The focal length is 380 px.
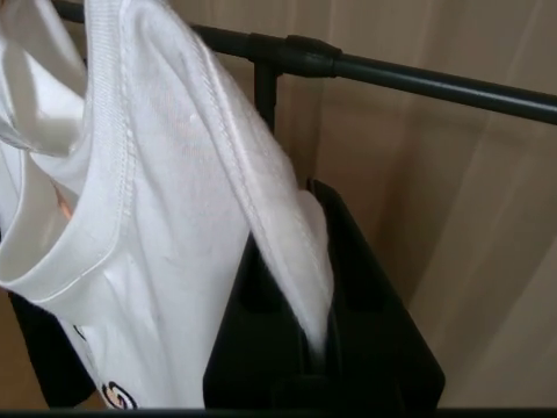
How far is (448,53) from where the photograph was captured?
512 millimetres

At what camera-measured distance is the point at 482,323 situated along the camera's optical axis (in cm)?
74.9

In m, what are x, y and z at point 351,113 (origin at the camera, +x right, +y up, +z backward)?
(0.120, 0.159, -0.625)

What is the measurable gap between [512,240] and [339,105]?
1.187ft

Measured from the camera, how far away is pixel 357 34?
0.551m

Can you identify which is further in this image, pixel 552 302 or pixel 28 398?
pixel 28 398

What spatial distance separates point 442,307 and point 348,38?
559 mm

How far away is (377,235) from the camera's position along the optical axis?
2.469ft

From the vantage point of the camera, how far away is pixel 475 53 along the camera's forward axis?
1.622 feet

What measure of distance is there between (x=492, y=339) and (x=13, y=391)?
4.481 ft

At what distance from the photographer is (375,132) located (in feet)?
2.054

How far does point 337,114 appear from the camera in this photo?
25.10 inches

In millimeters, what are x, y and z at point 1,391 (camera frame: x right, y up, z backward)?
(-883, -584, -1153)

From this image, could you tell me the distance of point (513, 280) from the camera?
65.9 cm

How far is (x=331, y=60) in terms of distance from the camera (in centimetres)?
31.7

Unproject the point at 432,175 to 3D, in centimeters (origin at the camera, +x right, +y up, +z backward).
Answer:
(25.3, 5.4, -62.1)

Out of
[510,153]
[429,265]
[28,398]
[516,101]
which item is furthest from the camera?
[28,398]

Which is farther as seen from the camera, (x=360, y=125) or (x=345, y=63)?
(x=360, y=125)

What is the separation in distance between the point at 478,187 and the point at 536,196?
0.078 m

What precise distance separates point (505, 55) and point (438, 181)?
0.211 metres

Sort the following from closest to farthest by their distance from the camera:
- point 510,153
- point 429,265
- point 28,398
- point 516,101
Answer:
point 516,101
point 510,153
point 429,265
point 28,398

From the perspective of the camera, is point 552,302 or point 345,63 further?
point 552,302

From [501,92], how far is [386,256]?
1.762 feet
